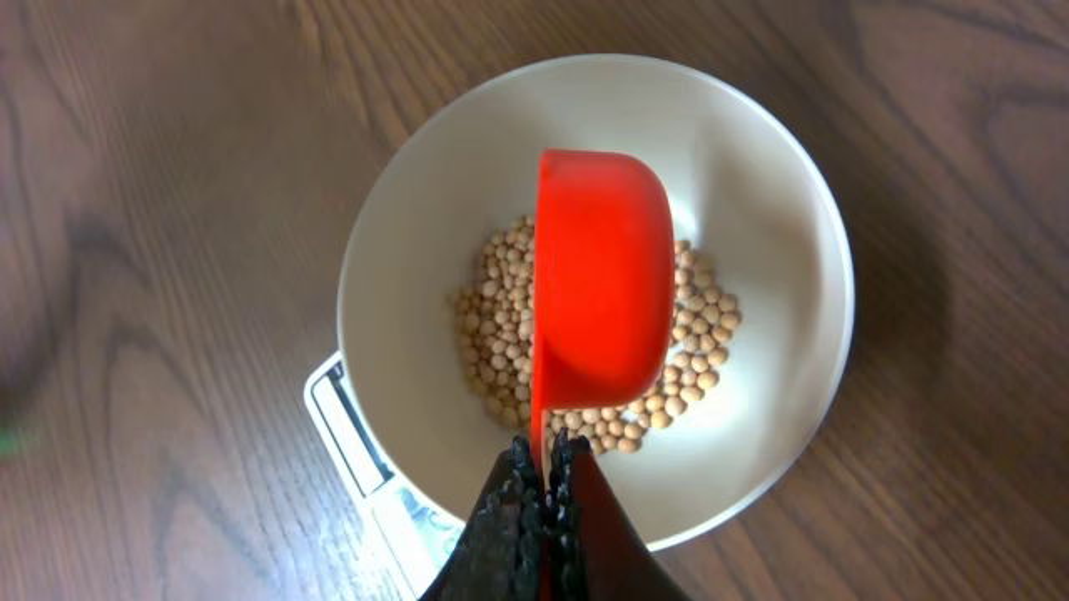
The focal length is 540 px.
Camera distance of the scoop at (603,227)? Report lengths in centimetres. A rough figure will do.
~10 centimetres
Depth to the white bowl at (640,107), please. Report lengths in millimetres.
~202 millimetres
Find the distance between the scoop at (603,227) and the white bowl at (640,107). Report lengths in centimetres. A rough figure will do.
~12 centimetres
